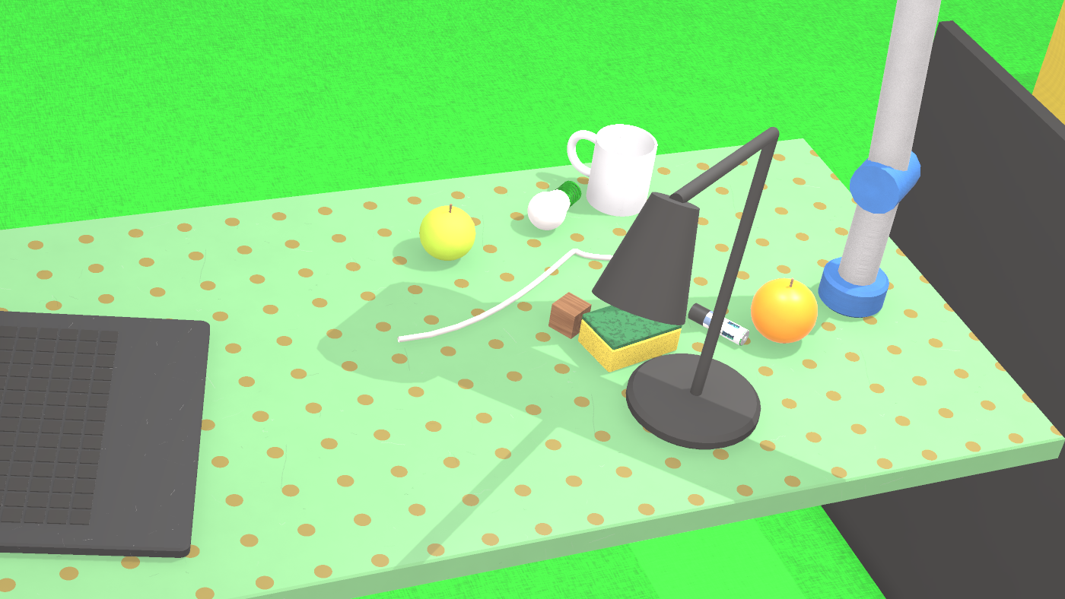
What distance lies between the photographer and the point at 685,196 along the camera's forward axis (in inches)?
56.99

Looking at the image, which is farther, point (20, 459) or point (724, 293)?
point (724, 293)

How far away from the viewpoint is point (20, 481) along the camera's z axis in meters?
1.601

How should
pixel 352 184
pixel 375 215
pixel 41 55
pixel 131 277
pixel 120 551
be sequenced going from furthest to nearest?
pixel 41 55 → pixel 352 184 → pixel 375 215 → pixel 131 277 → pixel 120 551

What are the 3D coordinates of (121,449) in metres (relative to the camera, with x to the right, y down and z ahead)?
(-0.370, 0.135, 1.650)

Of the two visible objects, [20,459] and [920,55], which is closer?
[20,459]

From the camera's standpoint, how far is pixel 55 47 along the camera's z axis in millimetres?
3382

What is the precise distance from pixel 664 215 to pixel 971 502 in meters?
1.036

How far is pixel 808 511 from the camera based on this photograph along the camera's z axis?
2.645 m

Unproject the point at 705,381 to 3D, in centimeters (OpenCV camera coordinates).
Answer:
(17.2, 8.1, 182.4)

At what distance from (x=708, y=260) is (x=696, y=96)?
61.38 inches

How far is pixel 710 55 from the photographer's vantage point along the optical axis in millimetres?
3671

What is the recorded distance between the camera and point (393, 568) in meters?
1.595

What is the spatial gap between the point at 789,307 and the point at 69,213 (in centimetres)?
151.1

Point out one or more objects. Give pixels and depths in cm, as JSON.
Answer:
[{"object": "mug", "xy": [617, 168], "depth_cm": 202.8}, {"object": "block", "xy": [568, 315], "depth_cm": 186.6}]

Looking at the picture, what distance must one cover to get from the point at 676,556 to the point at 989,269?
2.040 ft

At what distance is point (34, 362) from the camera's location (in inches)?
67.97

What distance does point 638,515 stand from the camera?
1.685 meters
